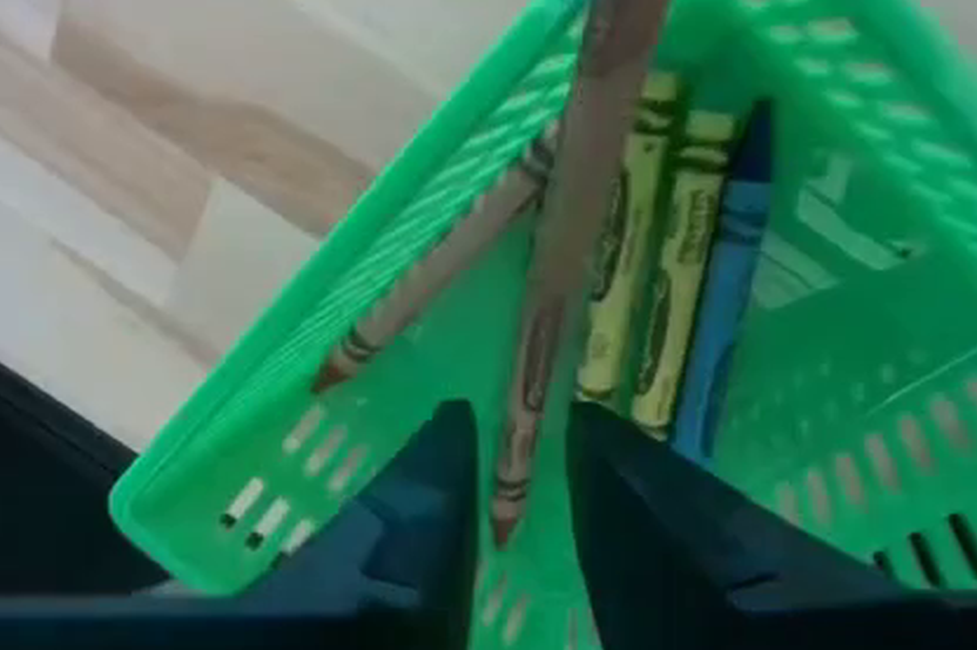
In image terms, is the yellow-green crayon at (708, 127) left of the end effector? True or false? false
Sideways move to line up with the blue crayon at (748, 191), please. right by 4.2cm
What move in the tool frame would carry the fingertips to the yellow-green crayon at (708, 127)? right by 3.5cm, then up by 3.9cm, then forward by 4.9cm
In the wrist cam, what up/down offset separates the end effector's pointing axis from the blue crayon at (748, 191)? up by 2.8cm
